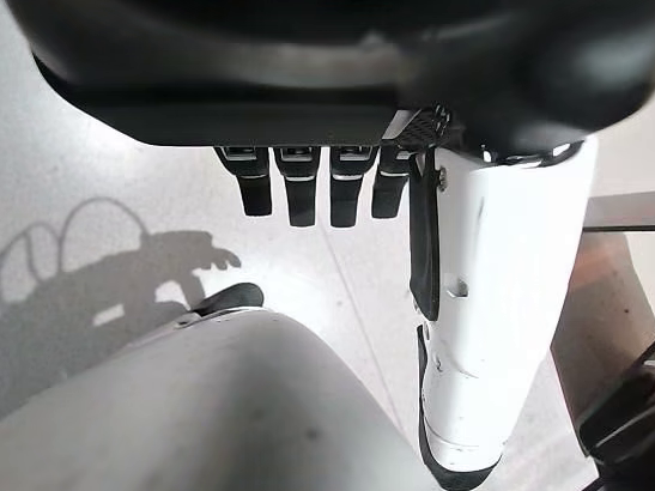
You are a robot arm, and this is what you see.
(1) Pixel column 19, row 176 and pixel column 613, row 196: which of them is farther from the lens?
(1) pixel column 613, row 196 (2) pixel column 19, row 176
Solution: 1
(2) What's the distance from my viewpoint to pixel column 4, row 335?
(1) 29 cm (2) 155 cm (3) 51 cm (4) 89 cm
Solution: 3
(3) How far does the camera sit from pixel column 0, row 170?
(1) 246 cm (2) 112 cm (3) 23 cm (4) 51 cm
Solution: 4
